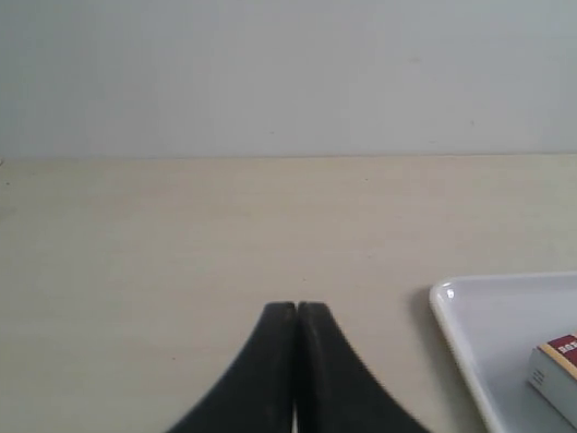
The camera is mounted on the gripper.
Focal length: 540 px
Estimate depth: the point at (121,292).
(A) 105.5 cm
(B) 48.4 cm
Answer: B
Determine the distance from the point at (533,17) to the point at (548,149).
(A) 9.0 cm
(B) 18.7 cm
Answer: B
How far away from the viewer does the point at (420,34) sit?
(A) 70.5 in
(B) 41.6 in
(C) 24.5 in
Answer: C
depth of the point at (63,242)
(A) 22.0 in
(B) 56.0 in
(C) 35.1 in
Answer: A
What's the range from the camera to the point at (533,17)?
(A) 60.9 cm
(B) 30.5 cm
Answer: A
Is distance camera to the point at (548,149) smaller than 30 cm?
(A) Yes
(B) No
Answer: B
